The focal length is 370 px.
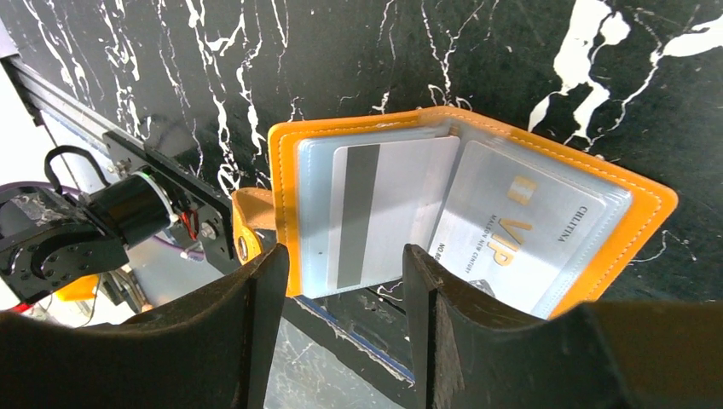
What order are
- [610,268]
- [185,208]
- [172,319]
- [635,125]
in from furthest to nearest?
1. [185,208]
2. [610,268]
3. [635,125]
4. [172,319]

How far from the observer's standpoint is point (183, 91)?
0.880 ft

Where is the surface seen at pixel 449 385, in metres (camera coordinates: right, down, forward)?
(0.018, 0.036, 0.074)

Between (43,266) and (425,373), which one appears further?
(43,266)

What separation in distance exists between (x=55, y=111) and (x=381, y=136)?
53.6cm

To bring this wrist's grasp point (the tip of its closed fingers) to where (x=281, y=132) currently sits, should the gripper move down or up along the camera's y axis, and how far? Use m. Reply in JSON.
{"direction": "up", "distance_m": 0.044}

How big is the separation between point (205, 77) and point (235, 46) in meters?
0.047

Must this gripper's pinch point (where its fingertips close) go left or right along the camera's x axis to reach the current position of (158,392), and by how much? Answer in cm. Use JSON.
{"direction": "left", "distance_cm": 2.4}

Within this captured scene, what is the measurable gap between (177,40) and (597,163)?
0.827 ft

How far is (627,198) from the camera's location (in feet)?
0.402

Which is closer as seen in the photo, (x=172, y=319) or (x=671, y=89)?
(x=172, y=319)

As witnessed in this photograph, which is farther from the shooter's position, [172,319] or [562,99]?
[562,99]

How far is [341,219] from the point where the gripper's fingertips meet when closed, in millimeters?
14

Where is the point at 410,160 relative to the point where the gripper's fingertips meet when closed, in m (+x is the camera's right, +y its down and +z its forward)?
(0.027, -0.036, -0.003)

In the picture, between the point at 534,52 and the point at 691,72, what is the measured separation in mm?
44

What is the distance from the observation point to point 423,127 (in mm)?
146

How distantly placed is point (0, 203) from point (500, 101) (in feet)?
1.207

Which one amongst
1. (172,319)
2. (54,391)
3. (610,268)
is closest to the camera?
(54,391)

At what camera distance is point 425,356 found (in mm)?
98

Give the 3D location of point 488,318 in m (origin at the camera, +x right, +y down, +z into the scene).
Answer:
(0.025, 0.022, 0.072)

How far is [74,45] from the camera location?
1.109 feet

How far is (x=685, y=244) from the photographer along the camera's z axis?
0.128 meters

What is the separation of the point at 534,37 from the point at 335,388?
0.377m

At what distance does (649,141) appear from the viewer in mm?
120

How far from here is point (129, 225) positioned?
33.4 cm

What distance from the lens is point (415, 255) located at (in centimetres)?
12.7

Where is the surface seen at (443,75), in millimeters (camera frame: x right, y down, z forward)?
(33, -54, 149)
